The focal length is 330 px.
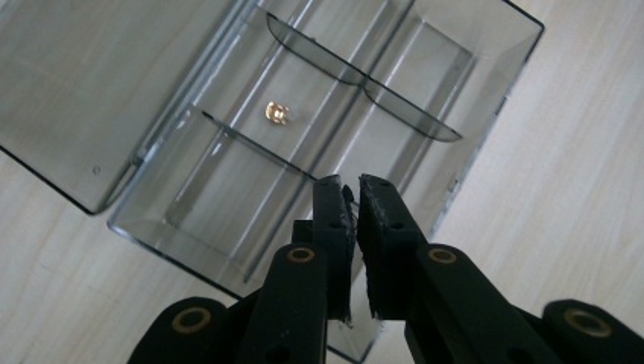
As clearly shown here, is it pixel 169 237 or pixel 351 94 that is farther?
pixel 351 94

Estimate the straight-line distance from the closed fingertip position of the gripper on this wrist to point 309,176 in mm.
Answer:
76

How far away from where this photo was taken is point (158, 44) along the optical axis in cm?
18.0

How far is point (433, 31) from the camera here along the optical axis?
7.89 inches

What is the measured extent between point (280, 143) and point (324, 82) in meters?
0.043

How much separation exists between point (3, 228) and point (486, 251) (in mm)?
267

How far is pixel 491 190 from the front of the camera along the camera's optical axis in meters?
0.202

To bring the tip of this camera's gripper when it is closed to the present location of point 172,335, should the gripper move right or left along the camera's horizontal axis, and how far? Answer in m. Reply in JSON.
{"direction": "left", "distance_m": 0.033}

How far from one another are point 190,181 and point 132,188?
0.042 metres

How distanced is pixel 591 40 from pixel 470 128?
4.71 inches

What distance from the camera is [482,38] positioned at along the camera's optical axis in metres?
0.199

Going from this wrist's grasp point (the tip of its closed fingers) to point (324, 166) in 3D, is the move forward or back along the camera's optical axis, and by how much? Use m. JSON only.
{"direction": "forward", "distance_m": 0.075}

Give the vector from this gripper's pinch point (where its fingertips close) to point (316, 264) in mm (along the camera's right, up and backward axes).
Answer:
(-11, -10, 45)

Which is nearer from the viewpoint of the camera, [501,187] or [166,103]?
[166,103]

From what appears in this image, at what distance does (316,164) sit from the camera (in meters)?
0.188

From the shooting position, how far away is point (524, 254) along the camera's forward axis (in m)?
0.203

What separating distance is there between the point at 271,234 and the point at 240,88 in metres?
0.083

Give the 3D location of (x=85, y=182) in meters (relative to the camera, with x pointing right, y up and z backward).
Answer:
(-0.126, 0.000, -0.174)

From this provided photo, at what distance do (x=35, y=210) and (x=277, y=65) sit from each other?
0.489 ft

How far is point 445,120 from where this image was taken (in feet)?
0.652

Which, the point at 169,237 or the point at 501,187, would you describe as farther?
the point at 501,187

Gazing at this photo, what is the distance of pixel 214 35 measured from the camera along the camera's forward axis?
0.184 m

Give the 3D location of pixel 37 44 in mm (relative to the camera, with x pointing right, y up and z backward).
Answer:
(-151, 73, -174)

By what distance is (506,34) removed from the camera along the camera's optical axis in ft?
0.585

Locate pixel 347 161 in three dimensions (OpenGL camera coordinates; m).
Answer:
(0.014, 0.012, -0.190)
